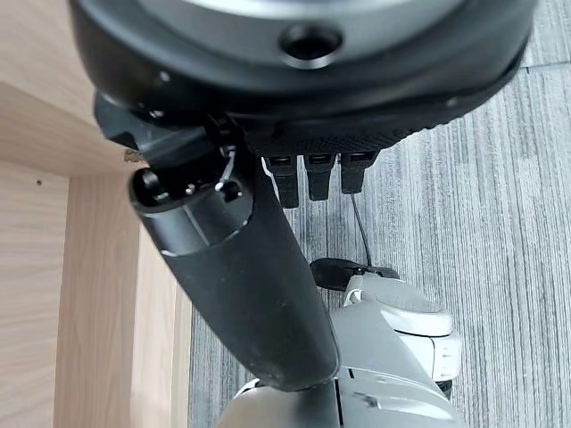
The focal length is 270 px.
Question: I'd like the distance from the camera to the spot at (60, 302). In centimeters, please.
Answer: 60.8

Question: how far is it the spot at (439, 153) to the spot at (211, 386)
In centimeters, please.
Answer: 73.6

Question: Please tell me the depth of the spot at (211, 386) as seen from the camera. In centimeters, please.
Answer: 63.6

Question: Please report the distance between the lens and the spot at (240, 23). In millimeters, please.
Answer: 42

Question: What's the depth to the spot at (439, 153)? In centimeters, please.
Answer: 58.1

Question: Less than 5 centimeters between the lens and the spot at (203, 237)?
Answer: No.

